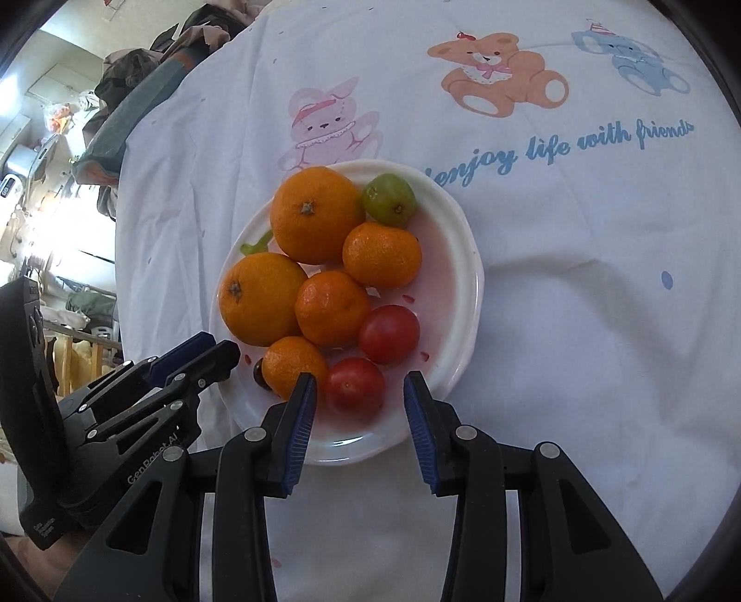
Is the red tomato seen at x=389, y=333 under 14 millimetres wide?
Nope

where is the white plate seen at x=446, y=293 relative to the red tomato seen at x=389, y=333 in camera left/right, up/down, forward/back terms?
Right by 30 millimetres; up by 19 millimetres; forward by 3 millimetres

